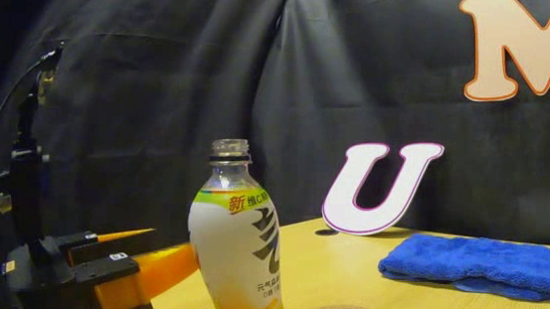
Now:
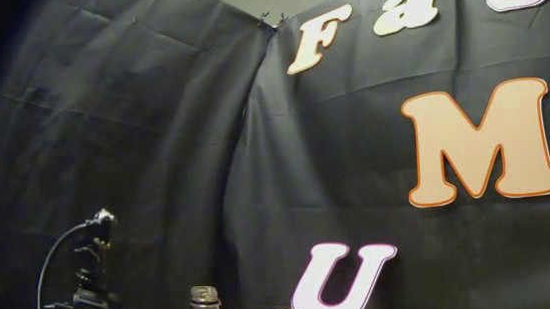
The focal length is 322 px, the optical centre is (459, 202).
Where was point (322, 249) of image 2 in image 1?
[360, 150]
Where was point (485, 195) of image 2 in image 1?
[549, 93]
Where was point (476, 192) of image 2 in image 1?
[540, 89]
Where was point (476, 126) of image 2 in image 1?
[542, 26]
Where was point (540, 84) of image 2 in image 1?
out of view
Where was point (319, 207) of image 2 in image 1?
[359, 106]
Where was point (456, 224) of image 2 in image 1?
[513, 123]
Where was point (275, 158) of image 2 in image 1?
[311, 62]
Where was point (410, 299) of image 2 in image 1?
[454, 207]
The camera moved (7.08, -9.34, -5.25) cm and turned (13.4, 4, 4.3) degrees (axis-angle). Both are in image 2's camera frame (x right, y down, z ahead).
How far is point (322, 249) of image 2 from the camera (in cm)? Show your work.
Match in image 1: (360, 150)
Lens distortion: too large to triangulate
Estimated depth ~ 87.5 cm
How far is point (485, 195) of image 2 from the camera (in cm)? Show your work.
Match in image 1: (549, 93)
Lens distortion: too large to triangulate
Estimated depth ~ 74.1 cm
